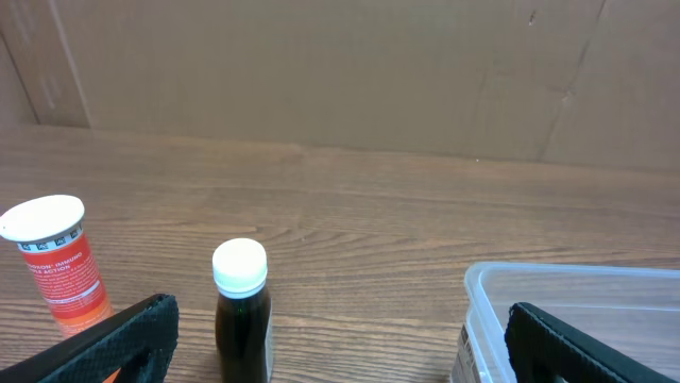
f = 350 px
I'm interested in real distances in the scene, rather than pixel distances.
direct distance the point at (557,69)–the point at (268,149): 48.5 centimetres.
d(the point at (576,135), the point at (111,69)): 79.2 centimetres.
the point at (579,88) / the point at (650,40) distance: 11.1 centimetres.
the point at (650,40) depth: 52.6 centimetres.
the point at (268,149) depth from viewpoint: 58.0 centimetres.
